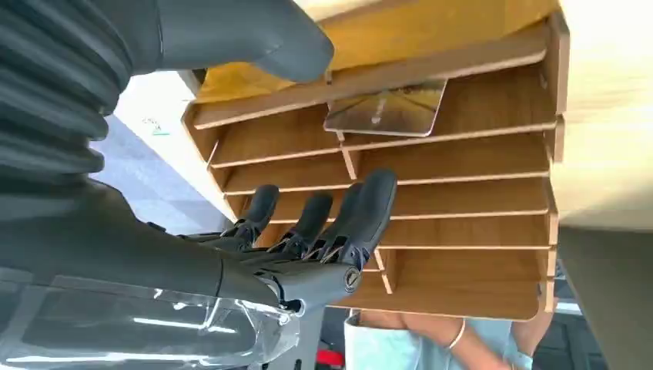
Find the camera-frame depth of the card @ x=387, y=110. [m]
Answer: 0.165 metres
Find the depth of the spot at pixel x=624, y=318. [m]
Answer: 0.268 metres
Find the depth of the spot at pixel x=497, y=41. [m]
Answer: 0.154 metres
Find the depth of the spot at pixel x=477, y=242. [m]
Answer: 0.220 metres
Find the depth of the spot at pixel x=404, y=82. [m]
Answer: 0.165 metres
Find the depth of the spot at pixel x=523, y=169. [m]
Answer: 0.176 metres
